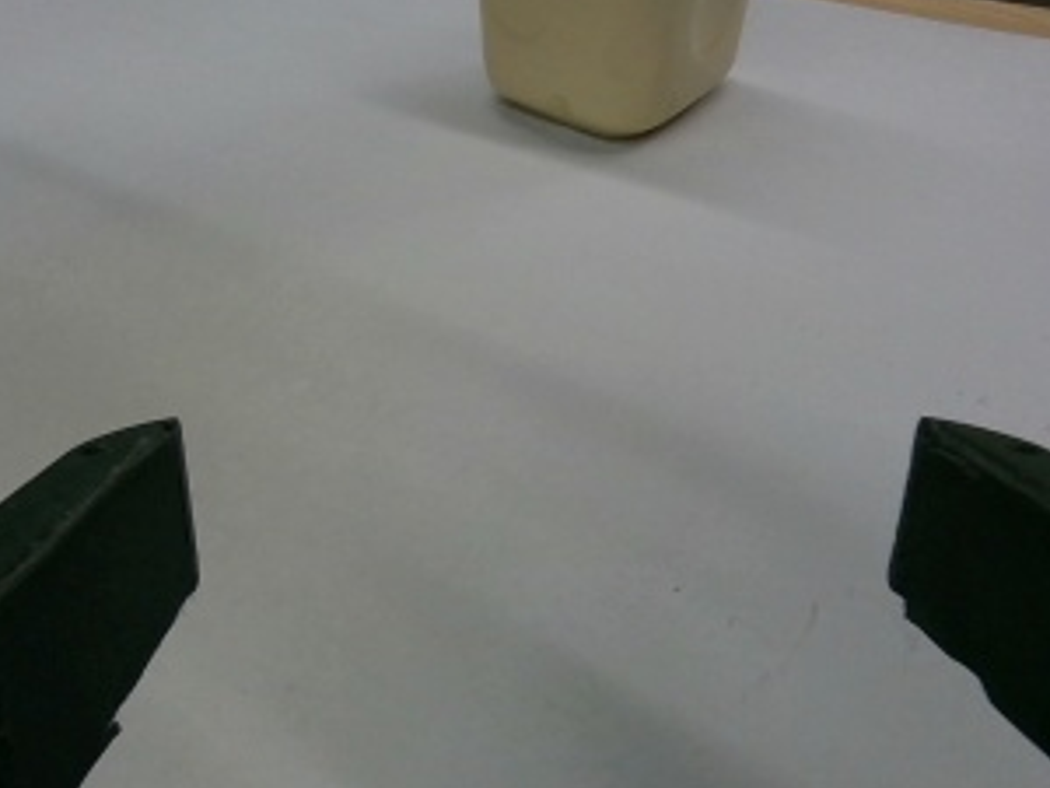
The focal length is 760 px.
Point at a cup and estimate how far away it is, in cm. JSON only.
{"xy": [617, 47], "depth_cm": 25.1}
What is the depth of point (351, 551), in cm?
16.9
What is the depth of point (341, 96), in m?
0.325
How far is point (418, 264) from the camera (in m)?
0.239
